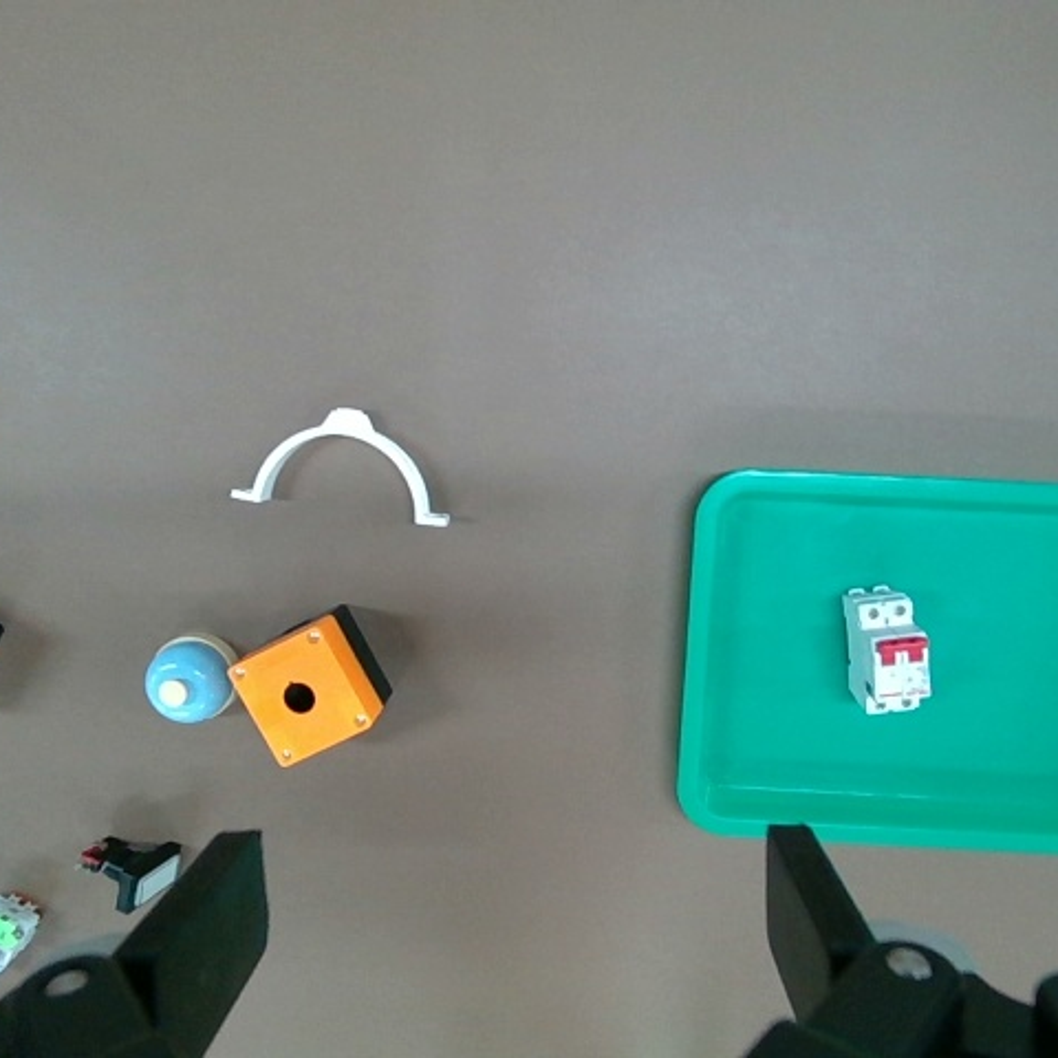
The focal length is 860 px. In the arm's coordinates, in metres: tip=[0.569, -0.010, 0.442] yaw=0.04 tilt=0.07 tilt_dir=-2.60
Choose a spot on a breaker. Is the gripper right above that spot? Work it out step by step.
Breaker: pixel (887, 649)
Where the gripper would land: (587, 522)
Gap right in the picture: about 0.192 m
Gap up in the picture: about -0.074 m
Picture right, in the arm's axes = (cos(yaw), sin(yaw)) = (cos(0.04), sin(0.04)) = (0.999, 0.040)
Picture up, in the arm's axes = (-sin(yaw), cos(yaw)) = (-0.040, 0.999)
Move = gap right * picture right + gap up * picture up = 0.192 * (0.999, 0.040) + (-0.074) * (-0.040, 0.999) = (0.195, -0.066) m
Goal = tip + move = (0.569, -0.010) + (0.195, -0.066) = (0.764, -0.076) m
Distance to move = sqrt(0.195^2 + (-0.066)^2) = 0.206 m
Lined up (within 0.02 m)? 0.206 >= 0.02, so no
